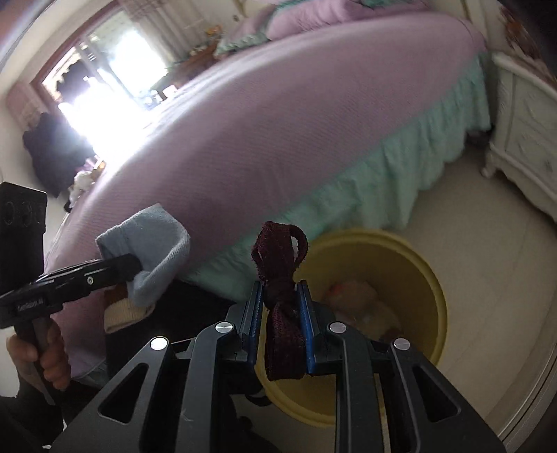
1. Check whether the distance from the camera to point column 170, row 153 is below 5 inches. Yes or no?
No.
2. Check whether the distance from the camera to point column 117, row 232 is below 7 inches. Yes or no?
Yes.
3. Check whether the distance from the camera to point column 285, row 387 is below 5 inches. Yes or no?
No.
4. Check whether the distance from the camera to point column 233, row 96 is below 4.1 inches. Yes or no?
No.
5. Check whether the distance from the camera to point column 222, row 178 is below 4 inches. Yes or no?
No.
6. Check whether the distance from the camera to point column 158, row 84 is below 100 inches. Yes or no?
Yes.
